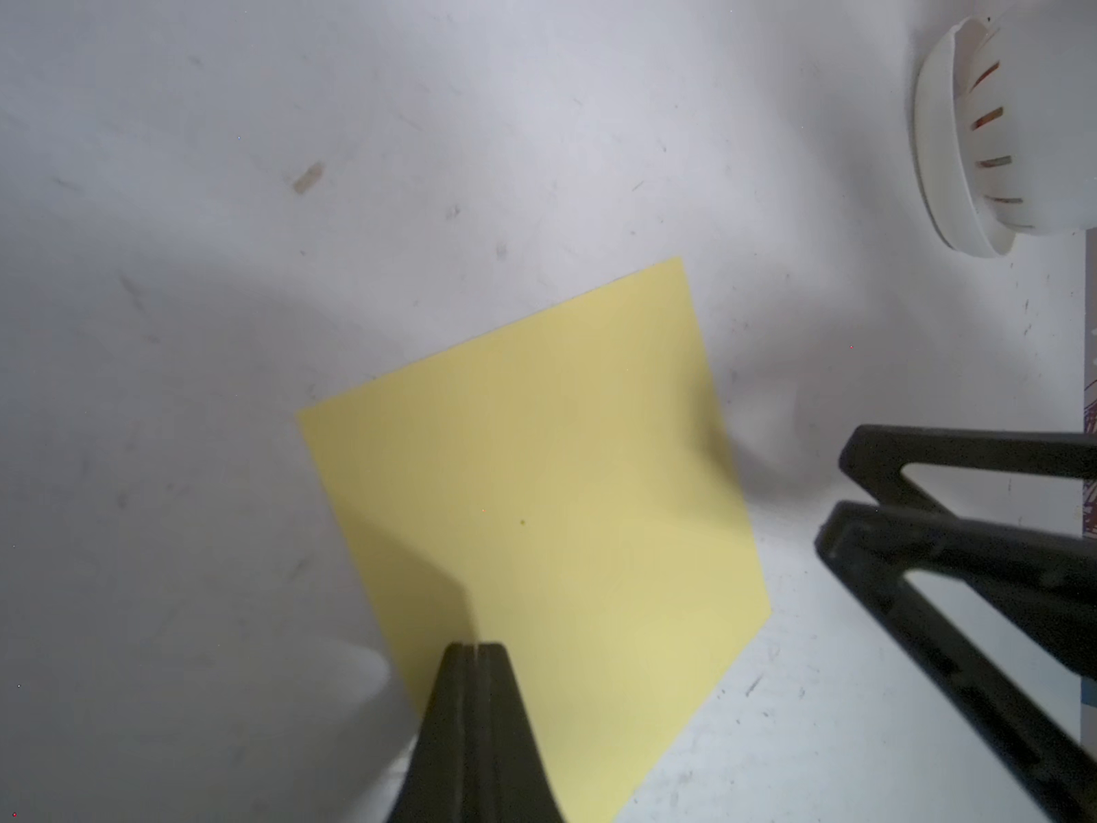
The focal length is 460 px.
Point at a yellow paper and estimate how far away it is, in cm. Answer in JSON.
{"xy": [529, 481], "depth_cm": 10.7}
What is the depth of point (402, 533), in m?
0.093
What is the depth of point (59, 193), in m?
0.067
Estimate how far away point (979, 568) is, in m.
0.087
